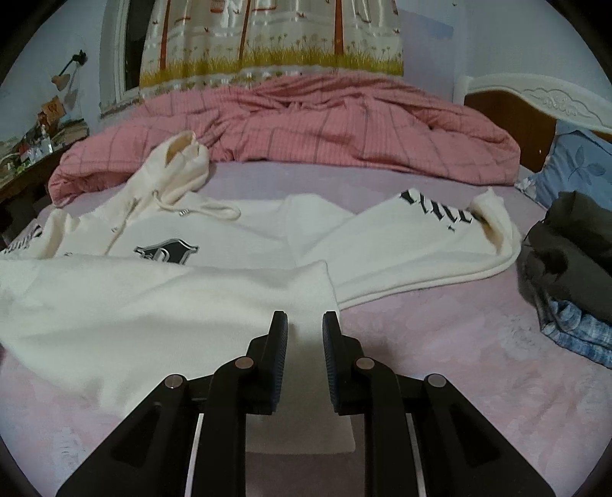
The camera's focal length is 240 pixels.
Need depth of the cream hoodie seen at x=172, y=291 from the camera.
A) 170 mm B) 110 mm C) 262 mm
A)
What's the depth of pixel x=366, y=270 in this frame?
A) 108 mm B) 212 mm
B)
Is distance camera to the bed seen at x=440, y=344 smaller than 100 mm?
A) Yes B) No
B)
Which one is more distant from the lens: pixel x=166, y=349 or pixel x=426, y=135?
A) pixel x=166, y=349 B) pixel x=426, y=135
B)
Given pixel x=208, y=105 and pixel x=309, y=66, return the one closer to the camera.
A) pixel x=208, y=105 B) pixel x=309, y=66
A)
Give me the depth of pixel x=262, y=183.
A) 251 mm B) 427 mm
B)
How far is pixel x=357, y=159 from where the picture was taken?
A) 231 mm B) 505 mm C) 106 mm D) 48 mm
B)
